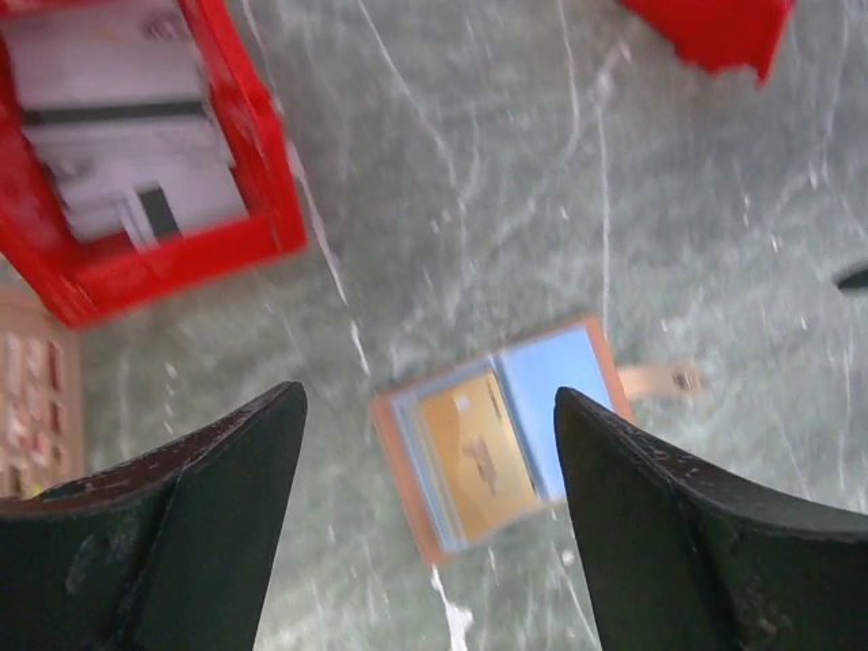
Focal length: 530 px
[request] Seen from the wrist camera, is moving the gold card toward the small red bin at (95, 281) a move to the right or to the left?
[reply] Left
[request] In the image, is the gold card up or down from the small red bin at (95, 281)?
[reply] Down
